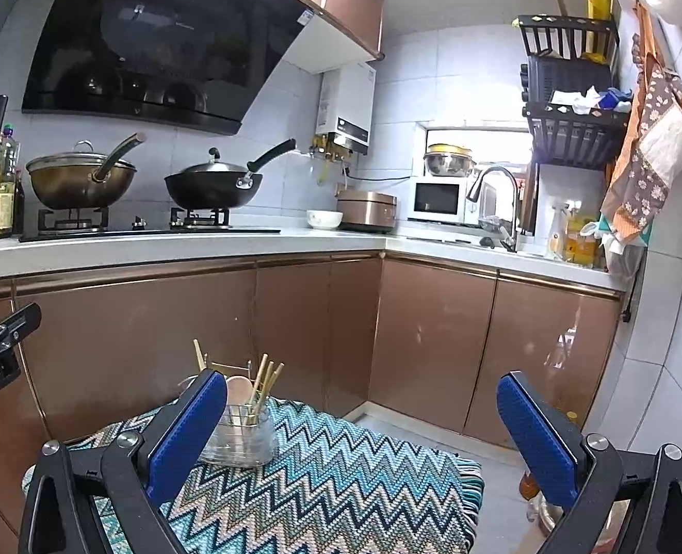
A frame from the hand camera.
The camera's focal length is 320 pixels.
Q: Camera-to-pale wooden spoon at [237, 388] range? No need to be exact.
A: about 44 centimeters
Q: What is the depth value of the tap at [514, 211]? No need to be exact.
A: about 125 centimeters
Q: In this photo, does the microwave at [438, 197] lie less than 400 centimeters from the point the shot was taken from? Reply YES or NO.
A: YES
Q: the spot at [177, 476] or the spot at [414, 350] nearer to camera
A: the spot at [177, 476]
Q: What depth would a depth sensor at the camera report for the spot at [433, 493]? No need to be exact.
A: about 39 centimeters
Q: What's the depth to the spot at [396, 94]? No need to be exact.
A: about 170 centimeters
